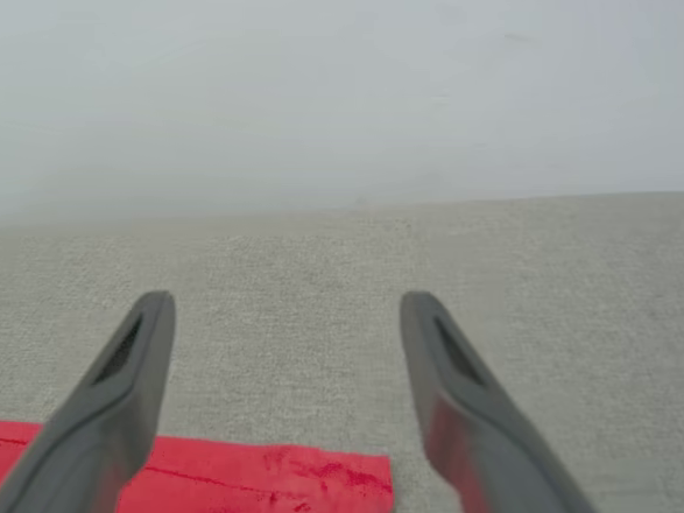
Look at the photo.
Range to the point at (14, 67) in centimetres? 55.3 centimeters
Depth-wise, which is further back, the point at (456, 364) or the point at (569, 132)? The point at (569, 132)
What's the distance to the point at (579, 164) from the camera position in centimetres? 59.7 centimeters
Not the pixel distance, the real one: how far is the point at (14, 67) from the point at (297, 377) in centimetres? 48.6 centimeters
Quick check: how far is the point at (338, 434) from the point at (569, 132) in centimetres? 43.9 centimeters
